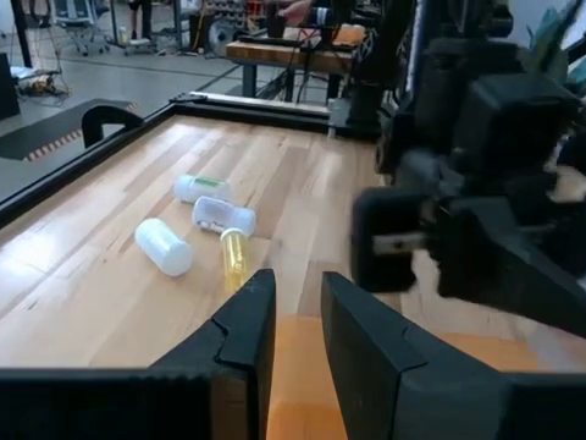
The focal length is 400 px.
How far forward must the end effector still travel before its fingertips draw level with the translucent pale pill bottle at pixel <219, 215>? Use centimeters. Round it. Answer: 33cm in the pointing direction.
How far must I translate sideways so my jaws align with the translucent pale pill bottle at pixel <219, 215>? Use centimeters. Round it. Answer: 6cm to the left, approximately.
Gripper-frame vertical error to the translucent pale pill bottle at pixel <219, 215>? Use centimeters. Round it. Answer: It's 9cm down.
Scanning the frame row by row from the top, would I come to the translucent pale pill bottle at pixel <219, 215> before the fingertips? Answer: Yes.
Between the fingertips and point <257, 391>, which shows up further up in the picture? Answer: The fingertips are further up in the picture.
